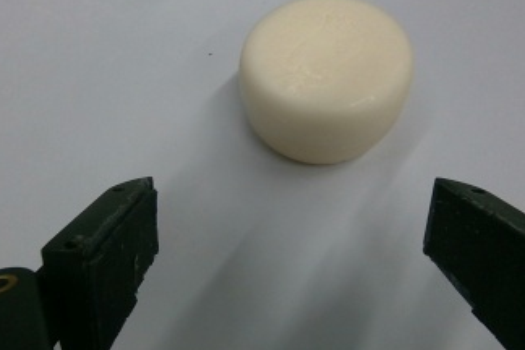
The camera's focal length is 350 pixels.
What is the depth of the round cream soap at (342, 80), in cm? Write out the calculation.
True size ≈ 6.1 cm
Edges: (239, 80), (410, 80)
Size in pixels = 410 - 239 = 171 px
Depth = focal length * true size / size in pixels = 350 * 6.1 / 171 = 12.5 cm
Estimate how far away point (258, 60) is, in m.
0.127
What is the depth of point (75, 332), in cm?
6.5
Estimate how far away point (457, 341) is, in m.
0.118
